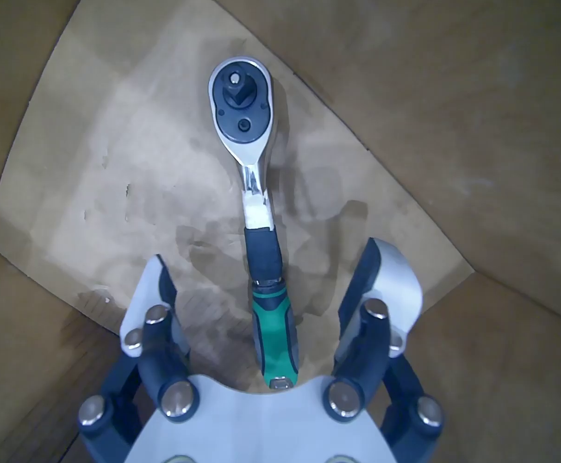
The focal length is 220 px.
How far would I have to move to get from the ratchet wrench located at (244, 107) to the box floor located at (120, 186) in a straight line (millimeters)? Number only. 103
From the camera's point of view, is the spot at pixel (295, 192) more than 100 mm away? Yes
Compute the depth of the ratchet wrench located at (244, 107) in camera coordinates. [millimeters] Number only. 99
